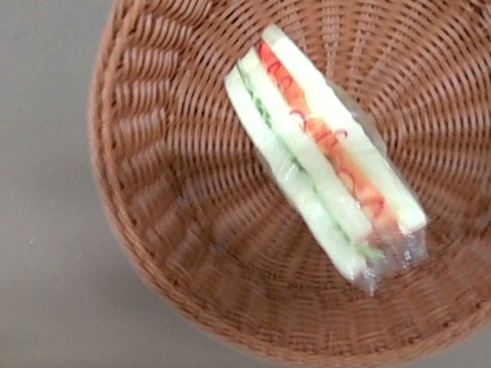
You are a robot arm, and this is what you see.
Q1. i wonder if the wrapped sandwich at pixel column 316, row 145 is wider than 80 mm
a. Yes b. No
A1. b.

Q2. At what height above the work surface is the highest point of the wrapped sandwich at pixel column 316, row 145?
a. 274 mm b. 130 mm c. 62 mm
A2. b.

